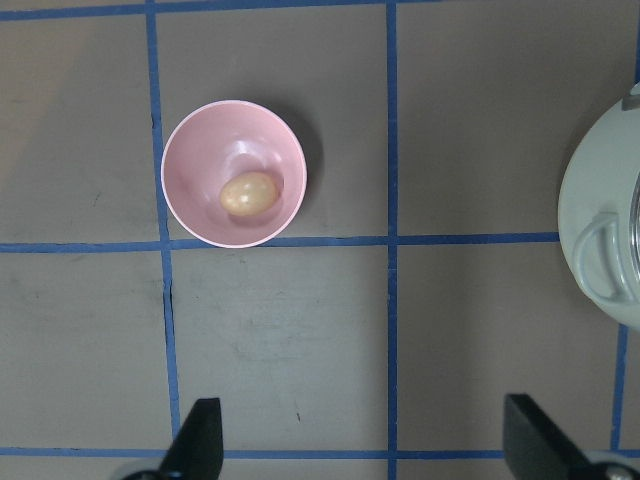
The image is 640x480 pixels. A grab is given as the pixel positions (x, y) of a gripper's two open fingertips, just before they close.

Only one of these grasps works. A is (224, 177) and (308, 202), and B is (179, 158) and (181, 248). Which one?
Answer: A

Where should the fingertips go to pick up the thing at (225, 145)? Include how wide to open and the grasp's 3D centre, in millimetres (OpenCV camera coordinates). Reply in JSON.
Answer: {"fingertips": [[238, 250], [244, 164]], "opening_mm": 90, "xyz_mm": [-85, -32, 477]}

